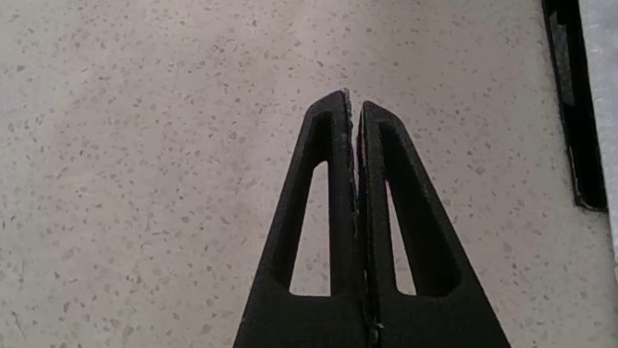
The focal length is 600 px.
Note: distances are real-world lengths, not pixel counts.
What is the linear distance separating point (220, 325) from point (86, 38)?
168 mm

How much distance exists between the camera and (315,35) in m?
0.317

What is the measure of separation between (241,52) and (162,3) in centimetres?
5.6

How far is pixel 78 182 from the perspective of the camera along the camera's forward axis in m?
0.279

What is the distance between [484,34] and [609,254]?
126 mm

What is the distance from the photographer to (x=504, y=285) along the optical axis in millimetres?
265

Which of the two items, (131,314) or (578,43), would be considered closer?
(131,314)

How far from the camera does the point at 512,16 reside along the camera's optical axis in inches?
12.83

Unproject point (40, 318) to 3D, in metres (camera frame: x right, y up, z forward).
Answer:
(-0.116, -0.062, 0.256)

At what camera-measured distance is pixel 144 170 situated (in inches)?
11.08

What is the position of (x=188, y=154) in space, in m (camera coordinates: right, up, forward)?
(-0.058, 0.010, 0.285)

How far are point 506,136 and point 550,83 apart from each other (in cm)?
4.2

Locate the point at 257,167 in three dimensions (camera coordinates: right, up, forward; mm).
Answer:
(-24, 3, 283)

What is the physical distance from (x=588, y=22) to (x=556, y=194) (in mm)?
105

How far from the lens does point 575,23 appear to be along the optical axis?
32.4 centimetres

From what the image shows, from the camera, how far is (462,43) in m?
0.317

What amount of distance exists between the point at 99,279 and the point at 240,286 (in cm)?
6.2

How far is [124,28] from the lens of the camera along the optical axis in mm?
315

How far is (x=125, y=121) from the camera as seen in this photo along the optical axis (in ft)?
0.957
